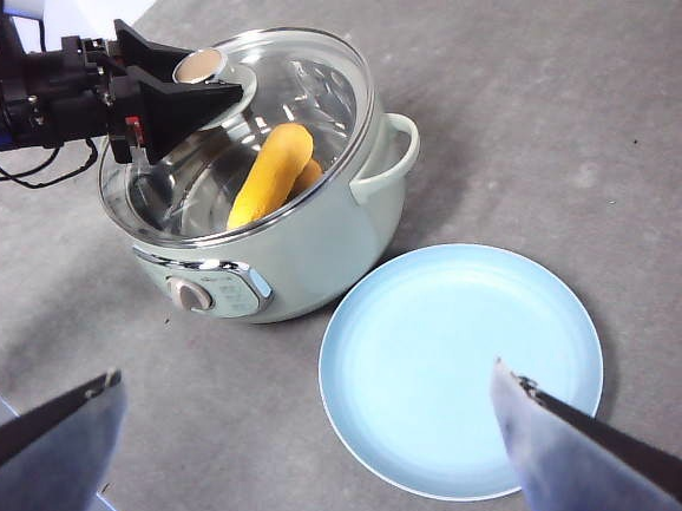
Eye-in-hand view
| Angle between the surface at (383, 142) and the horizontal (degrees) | 65° |
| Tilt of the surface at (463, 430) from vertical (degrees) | 89° |
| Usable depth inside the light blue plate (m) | 0.017 m |
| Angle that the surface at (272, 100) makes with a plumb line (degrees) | 26° |
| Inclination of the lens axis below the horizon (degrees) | 52° |
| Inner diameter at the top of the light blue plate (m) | 0.187 m |
